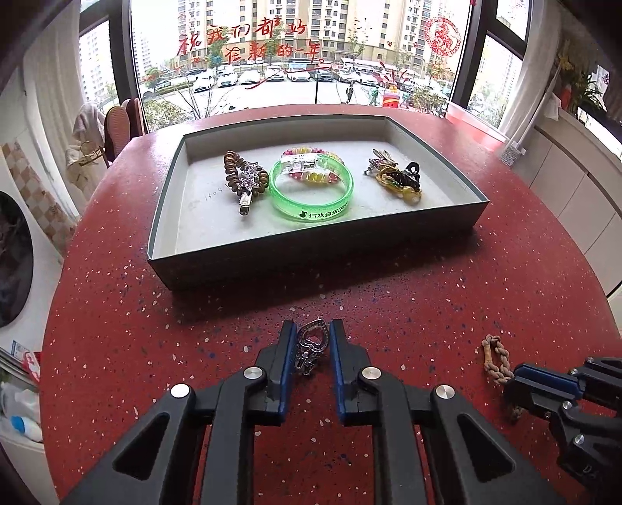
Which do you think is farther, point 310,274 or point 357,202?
point 357,202

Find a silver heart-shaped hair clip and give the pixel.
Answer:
(310, 347)

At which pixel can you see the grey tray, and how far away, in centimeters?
(311, 248), 15.6 centimeters

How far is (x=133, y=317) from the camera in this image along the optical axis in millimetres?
133

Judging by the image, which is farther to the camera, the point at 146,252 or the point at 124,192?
the point at 124,192

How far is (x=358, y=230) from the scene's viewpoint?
156 mm

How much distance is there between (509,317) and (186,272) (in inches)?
9.77

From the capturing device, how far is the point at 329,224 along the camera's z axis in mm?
143

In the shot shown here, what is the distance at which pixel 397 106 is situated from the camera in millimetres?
1027

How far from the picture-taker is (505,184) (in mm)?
297

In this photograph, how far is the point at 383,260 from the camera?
0.577 feet

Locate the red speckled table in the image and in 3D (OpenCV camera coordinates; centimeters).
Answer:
(388, 279), at (5.4, 1.0, 16.6)

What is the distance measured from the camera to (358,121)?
11.42 inches

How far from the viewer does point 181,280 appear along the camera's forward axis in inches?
5.55

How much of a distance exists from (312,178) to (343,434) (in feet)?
0.683

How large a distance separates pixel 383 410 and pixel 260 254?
112 millimetres

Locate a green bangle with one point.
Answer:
(312, 193)

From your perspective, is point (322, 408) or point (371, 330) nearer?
point (322, 408)

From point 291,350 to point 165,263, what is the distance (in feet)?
0.302

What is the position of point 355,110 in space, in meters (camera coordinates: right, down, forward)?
(0.084, -0.314, 0.406)

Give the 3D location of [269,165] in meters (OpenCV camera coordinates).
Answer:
(-0.048, -0.109, 0.243)
